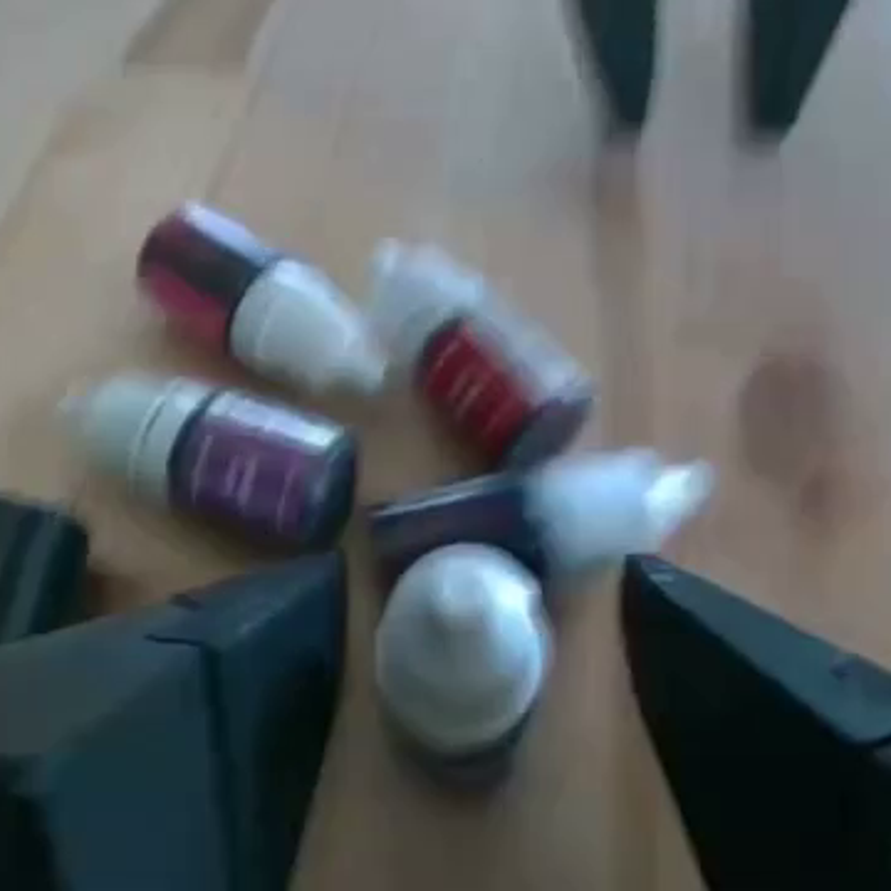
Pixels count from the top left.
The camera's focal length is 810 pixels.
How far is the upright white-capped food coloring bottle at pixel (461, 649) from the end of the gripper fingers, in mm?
About 32 millimetres.
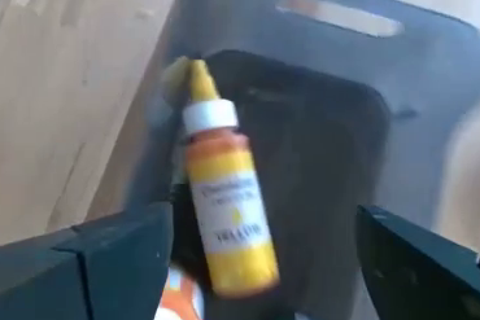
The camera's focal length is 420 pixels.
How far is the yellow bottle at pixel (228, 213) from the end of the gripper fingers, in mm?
About 97 millimetres.
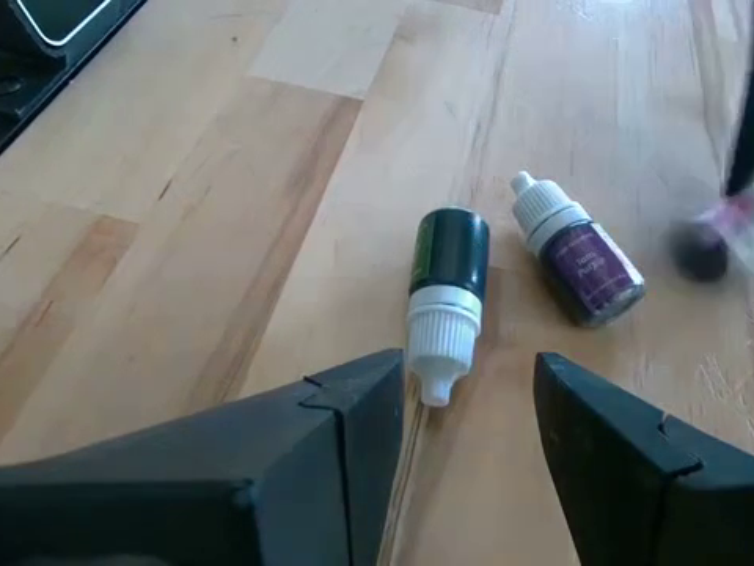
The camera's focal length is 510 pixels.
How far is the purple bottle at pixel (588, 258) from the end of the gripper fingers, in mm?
About 45 millimetres.
